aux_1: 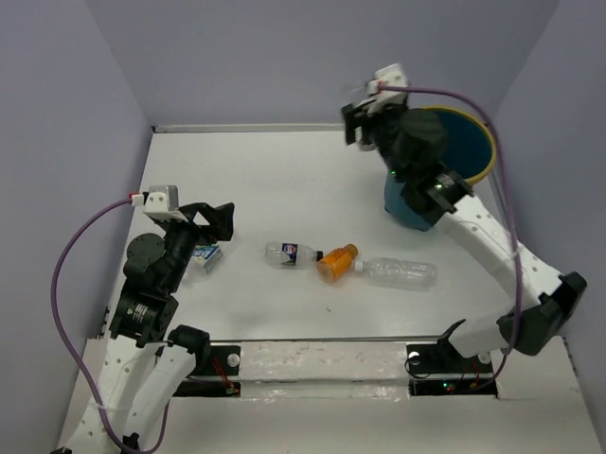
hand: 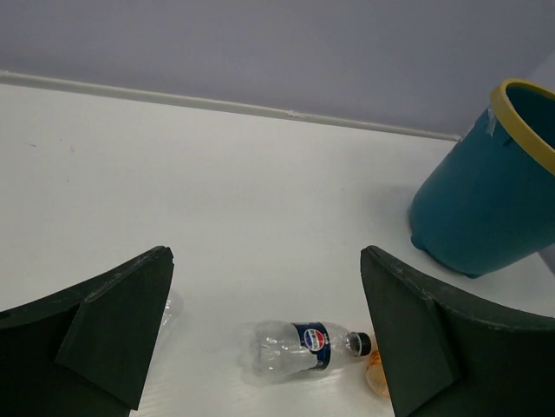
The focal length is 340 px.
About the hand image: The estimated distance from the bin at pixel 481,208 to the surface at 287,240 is 30 cm.
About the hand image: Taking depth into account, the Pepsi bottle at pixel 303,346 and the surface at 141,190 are 32 cm apart.
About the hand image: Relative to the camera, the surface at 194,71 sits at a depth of 65 cm.
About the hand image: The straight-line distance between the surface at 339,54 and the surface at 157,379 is 64 cm.
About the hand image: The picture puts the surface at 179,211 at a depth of 50 cm.
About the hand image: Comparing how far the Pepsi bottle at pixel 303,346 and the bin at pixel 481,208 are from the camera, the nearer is the Pepsi bottle.
